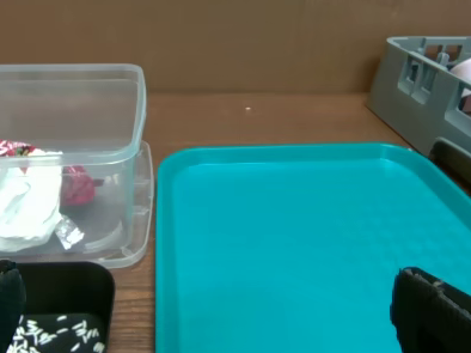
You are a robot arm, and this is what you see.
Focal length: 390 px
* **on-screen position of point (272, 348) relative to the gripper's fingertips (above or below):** below
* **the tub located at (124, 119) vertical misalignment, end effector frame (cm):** 9 down
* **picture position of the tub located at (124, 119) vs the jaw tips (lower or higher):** higher
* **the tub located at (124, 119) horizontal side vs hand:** left
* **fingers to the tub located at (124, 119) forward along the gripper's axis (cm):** 33
